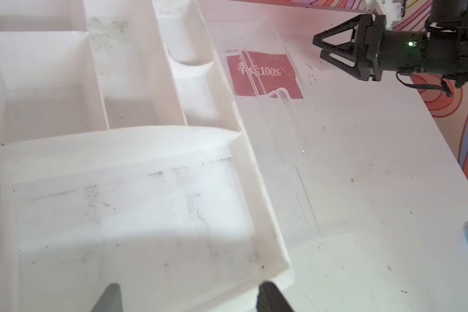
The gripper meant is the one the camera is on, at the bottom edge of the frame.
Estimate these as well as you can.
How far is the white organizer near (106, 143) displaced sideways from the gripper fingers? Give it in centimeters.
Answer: left: 4.8 cm
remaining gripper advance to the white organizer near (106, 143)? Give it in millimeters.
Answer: 98 mm
